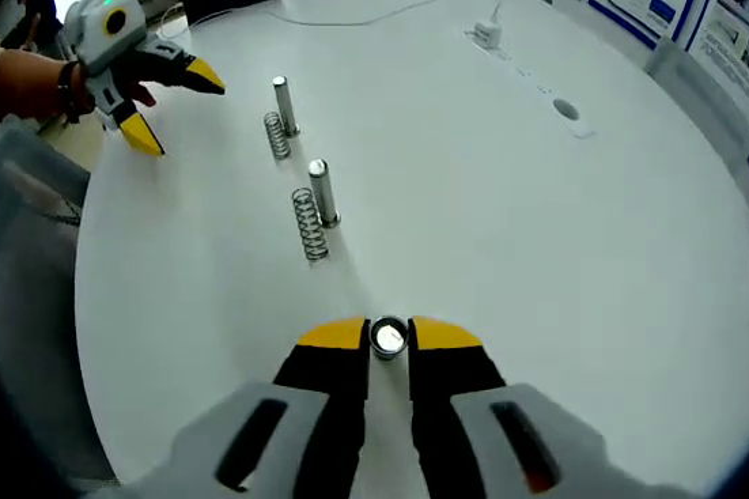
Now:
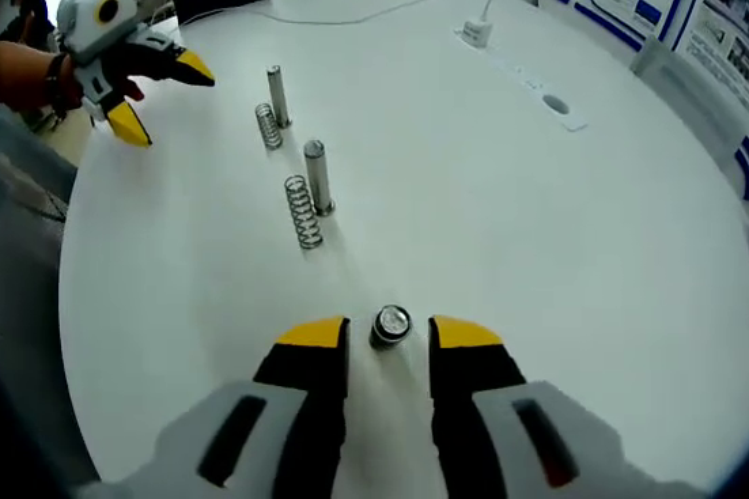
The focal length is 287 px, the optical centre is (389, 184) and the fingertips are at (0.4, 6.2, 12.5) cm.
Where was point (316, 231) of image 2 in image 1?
[321, 243]
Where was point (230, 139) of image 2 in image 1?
[240, 147]
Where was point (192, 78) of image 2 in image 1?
[202, 86]
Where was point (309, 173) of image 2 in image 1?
[314, 188]
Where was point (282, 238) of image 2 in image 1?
[289, 249]
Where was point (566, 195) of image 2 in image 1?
[570, 206]
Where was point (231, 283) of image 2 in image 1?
[243, 291]
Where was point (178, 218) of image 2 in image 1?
[191, 227]
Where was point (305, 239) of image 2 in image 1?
[311, 251]
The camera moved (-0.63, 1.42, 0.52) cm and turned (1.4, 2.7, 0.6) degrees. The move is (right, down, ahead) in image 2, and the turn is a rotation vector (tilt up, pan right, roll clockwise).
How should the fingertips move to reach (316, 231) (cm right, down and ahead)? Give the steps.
Match in image 1: (321, 243)
Lens distortion: small
Corrected for the turn = (321, 243) rotated by (-1.4, -2.7, -0.6) degrees = (307, 252)
Parallax in y = 252 - 231 = 21 px
Pixels from centre = 252 - 184 = 68 px
Depth = (focal length · move down - pixels from centre · move ahead) / parallax = (287 · 1.42 - 68 · 0.52) / 21 = (407.54 - 35.36) / 21 = 372.18 / 21 = 17.7 cm
Right of the camera ≈ -4.7 cm
Down from the camera ≈ 3.0 cm
Offset = (right, down, depth) - fingertips = (-4.7, 3.0, 17.7) - (0.4, 6.2, 12.5) = (-5.1, -3.2, 5.2) cm
Between the fingers? no
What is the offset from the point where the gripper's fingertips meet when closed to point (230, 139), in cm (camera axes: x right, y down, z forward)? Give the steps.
Match in image 1: (240, 147)
Lens distortion: too large to triangulate
Depth by eye ≈ 22.6 cm
Right of the camera ≈ -14.2 cm
Down from the camera ≈ -4.1 cm
Offset = (right, down, depth) - fingertips = (-14.2, -4.1, 22.6) - (0.4, 6.2, 12.5) = (-14.6, -10.3, 10.1) cm
Between the fingers? no
